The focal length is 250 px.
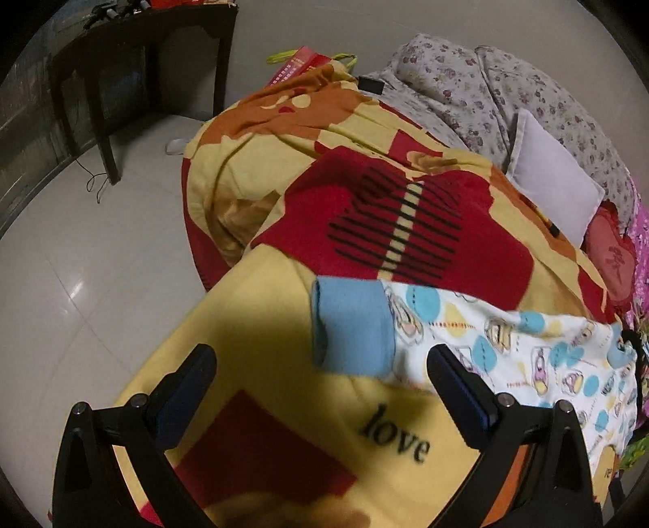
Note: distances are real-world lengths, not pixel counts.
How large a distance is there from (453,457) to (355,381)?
0.098 metres

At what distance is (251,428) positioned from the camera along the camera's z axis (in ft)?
0.377

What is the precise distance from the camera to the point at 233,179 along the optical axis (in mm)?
255

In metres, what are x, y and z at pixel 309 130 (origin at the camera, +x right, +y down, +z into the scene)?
(-0.015, -0.170, 0.262)

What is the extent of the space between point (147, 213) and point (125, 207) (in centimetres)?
14.5

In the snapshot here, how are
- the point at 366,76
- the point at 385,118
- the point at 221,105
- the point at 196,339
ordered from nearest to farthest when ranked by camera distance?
the point at 196,339 → the point at 385,118 → the point at 366,76 → the point at 221,105

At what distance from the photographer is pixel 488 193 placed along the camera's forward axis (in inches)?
9.80

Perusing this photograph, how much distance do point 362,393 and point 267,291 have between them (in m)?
0.088

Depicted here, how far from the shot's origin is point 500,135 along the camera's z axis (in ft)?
1.594

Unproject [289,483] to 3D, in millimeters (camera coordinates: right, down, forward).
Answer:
(-18, 117, 101)

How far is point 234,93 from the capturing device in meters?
1.124

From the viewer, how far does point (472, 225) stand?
16.7 cm

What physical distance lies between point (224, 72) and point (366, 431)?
64.66 inches

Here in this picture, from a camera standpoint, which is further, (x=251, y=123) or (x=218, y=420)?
(x=251, y=123)

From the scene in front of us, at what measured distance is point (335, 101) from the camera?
34.3cm

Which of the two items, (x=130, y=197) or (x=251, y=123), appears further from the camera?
(x=130, y=197)

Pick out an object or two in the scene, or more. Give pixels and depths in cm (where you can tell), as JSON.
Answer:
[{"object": "tiled floor", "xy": [81, 264]}, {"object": "shirt", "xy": [527, 349], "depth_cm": 15.9}, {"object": "dark side table", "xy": [149, 28]}, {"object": "blue cuff", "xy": [353, 325], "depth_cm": 13.9}]

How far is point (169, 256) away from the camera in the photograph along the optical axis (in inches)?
30.43
